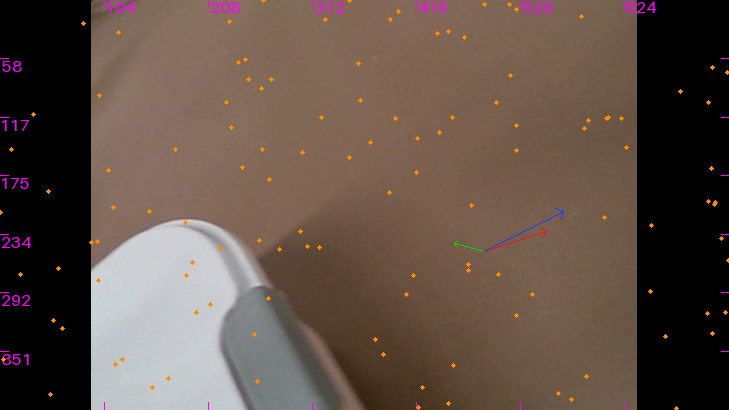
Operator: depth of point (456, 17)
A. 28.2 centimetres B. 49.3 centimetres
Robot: B
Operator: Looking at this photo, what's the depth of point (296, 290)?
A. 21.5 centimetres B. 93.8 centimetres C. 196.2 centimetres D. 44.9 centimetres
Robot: D
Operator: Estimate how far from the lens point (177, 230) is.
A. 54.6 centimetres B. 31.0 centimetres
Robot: B
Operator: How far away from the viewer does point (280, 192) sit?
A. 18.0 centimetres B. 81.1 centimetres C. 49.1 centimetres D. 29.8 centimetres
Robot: C
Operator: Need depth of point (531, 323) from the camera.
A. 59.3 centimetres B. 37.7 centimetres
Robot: B
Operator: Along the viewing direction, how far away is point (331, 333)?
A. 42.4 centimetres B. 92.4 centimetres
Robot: A
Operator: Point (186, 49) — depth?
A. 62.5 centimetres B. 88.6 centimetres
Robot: A
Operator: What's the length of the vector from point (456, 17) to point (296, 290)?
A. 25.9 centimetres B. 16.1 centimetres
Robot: A
